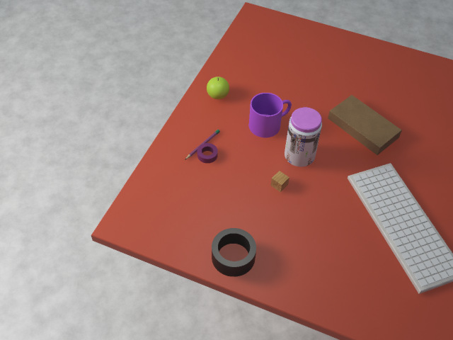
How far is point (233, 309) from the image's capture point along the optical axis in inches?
80.56

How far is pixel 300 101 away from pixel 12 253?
1183mm

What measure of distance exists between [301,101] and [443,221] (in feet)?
1.737

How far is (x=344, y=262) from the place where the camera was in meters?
1.440

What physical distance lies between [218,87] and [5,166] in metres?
1.128

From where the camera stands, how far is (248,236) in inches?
56.06

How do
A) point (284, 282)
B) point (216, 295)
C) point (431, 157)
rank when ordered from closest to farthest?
point (284, 282) < point (431, 157) < point (216, 295)

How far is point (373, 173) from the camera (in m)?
1.589

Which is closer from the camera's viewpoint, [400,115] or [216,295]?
[400,115]

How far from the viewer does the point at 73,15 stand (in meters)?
2.992

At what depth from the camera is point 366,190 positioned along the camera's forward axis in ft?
5.092

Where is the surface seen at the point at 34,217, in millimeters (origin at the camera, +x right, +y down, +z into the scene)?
(-727, 178, 2260)

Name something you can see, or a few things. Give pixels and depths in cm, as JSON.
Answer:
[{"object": "mug", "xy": [267, 108], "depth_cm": 170.6}, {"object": "keyboard", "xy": [405, 227], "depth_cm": 148.5}]

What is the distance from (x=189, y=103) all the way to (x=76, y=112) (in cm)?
100.1

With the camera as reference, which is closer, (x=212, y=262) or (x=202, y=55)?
(x=212, y=262)

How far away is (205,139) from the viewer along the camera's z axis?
65.69 inches

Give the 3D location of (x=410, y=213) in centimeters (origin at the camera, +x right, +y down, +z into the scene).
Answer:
(46.6, 11.0, 151.0)

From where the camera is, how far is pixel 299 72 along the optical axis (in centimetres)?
184.2
